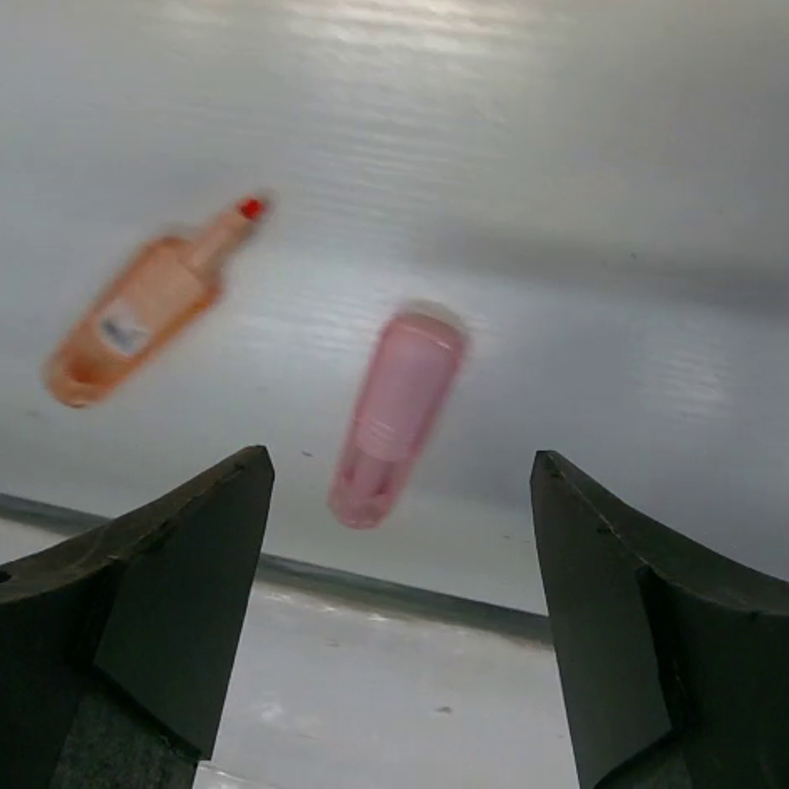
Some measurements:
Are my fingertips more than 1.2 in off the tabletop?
yes
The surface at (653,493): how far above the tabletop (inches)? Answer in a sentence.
It's 0.0 in up.
